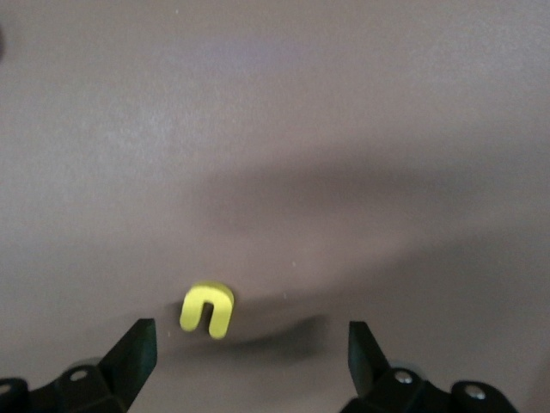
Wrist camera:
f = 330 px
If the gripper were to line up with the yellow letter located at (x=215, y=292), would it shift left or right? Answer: left
